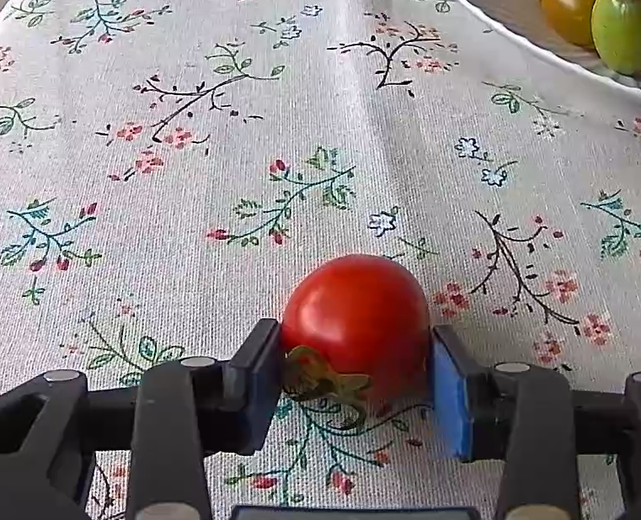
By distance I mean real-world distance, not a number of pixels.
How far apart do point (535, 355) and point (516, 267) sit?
0.102ft

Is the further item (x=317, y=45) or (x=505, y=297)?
(x=317, y=45)

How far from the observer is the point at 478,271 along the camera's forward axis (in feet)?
0.62

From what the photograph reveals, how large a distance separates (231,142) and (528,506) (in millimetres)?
179

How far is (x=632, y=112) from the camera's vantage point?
0.23 meters

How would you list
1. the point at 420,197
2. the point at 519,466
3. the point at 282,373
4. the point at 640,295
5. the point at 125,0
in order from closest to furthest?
the point at 519,466, the point at 282,373, the point at 640,295, the point at 420,197, the point at 125,0

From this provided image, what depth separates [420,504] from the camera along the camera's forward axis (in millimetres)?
147

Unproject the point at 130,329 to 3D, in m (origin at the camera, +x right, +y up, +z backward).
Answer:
(-0.055, -0.021, -0.177)

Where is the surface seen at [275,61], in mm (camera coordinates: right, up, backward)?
(-19, 81, -247)

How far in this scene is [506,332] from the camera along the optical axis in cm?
17.5

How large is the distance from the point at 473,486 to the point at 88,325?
0.12 meters

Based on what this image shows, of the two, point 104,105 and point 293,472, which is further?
point 104,105

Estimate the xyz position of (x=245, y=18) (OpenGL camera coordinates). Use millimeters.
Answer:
(-35, 107, -265)

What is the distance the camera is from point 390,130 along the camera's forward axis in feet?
0.72

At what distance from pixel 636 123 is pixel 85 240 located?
0.21 meters

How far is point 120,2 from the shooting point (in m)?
0.28

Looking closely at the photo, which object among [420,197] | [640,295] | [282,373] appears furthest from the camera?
[420,197]

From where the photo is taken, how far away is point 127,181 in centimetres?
21.0

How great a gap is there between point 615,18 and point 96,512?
0.720ft

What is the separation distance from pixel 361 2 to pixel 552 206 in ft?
0.42

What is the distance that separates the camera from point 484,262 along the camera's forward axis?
0.19 meters

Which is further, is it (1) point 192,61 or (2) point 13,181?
(1) point 192,61

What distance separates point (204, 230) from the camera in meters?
0.20
